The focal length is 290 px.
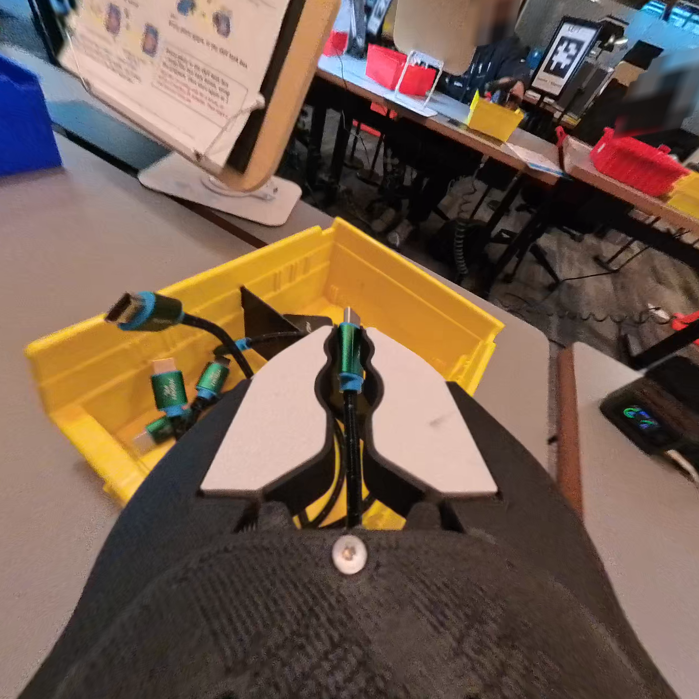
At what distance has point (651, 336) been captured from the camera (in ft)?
6.97

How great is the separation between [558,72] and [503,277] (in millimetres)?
1145

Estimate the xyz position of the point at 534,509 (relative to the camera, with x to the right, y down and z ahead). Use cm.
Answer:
(3.8, 3.3, 6.0)

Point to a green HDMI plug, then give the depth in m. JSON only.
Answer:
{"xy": [348, 355], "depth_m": 0.126}

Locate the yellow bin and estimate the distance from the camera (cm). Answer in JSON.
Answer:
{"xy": [416, 272], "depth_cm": 30.7}

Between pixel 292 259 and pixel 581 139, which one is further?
pixel 581 139

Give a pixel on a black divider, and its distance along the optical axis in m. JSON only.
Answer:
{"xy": [264, 314], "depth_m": 0.255}

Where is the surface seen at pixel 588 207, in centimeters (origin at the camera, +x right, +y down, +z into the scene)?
(100.6, -59.6, 123.2)

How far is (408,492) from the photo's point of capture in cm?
6.8

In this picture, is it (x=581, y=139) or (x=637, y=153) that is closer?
(x=637, y=153)

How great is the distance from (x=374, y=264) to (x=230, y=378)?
0.20 metres

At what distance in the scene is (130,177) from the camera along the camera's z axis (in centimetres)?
44.6

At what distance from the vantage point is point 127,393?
219 mm

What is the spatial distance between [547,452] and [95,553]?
0.42 m

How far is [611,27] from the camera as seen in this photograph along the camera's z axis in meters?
2.59

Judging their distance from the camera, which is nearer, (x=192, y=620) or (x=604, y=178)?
(x=192, y=620)

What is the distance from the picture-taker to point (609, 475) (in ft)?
1.05

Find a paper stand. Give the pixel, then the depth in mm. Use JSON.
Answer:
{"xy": [181, 75], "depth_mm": 327}

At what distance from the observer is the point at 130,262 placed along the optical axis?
342 mm

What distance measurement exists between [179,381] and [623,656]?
0.22 metres

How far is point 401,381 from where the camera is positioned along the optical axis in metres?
0.10
